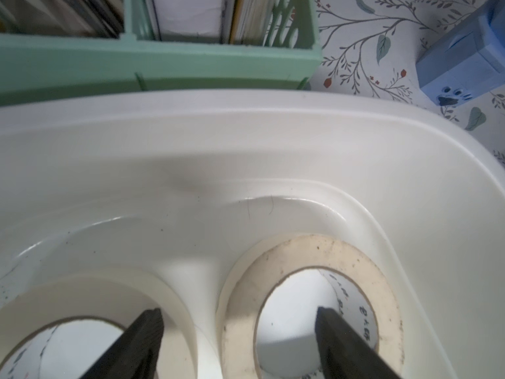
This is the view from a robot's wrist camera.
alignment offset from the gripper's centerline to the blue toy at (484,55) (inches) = 7.6 to the right / 4.0 up
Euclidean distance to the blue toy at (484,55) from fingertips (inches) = 10.2
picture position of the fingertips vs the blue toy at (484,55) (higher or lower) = lower
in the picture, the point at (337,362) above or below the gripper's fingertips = below
